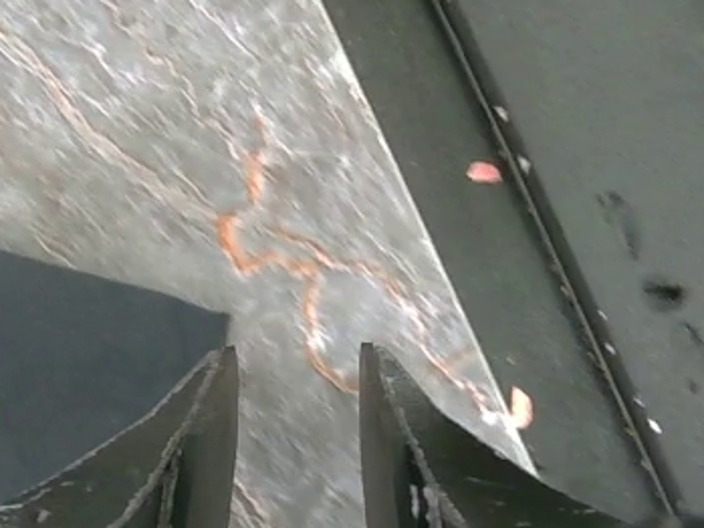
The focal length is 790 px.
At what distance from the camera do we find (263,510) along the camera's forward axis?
17.9 centimetres

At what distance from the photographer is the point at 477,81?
167mm

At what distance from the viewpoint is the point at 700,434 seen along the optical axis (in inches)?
6.54

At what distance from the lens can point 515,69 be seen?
165mm

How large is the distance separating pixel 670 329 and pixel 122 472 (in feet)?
0.394

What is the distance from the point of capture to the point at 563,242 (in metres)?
0.167

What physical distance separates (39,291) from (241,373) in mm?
51

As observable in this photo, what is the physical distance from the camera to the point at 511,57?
165 mm

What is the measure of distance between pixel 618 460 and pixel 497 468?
0.088 m

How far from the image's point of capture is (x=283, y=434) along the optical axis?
0.582 ft

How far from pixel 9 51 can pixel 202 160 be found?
0.053m

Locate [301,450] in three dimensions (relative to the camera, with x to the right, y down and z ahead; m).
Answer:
(-0.012, 0.042, 0.177)

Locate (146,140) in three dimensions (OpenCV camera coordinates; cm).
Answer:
(-4.6, -2.8, 17.6)

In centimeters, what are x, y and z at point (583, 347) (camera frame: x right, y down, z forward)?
(4.8, 1.8, 16.8)

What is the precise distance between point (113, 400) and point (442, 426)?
0.327ft

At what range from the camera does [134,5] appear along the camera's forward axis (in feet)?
0.571

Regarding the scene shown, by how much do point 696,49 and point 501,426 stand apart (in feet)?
0.283

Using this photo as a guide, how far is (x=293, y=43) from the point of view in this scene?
171 millimetres
